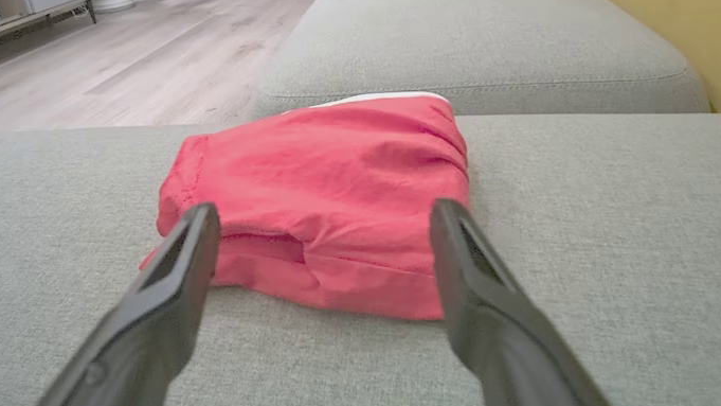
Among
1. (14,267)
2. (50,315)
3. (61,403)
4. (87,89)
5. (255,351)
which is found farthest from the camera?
(87,89)

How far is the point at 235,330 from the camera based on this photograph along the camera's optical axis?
9.25 inches

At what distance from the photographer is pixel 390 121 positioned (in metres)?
0.298

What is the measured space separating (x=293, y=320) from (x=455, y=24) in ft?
1.921

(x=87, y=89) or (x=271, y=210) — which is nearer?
(x=271, y=210)

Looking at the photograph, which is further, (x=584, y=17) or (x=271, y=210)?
(x=584, y=17)

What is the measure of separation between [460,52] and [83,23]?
2.997m

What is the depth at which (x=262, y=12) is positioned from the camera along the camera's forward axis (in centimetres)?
271.7

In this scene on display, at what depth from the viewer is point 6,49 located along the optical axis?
2493 millimetres

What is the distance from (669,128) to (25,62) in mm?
2652

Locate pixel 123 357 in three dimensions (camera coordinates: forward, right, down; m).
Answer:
(0.070, -0.033, 0.021)

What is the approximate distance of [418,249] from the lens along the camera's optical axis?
0.225 meters

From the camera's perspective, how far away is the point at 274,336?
0.757ft

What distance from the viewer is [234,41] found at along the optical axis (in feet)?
7.226

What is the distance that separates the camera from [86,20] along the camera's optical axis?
2.956 meters

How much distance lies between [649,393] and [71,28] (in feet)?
10.987

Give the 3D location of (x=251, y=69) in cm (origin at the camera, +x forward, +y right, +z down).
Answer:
(185.6, -39.8, -48.7)

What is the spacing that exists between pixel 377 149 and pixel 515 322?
0.195 m

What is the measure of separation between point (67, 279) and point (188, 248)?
0.742 ft

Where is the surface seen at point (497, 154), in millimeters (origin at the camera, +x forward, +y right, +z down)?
(366, 93, -34)

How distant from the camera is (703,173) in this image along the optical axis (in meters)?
0.329

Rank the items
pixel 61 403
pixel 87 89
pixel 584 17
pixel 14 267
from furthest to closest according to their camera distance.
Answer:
pixel 87 89
pixel 584 17
pixel 14 267
pixel 61 403

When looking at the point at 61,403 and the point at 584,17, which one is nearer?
the point at 61,403
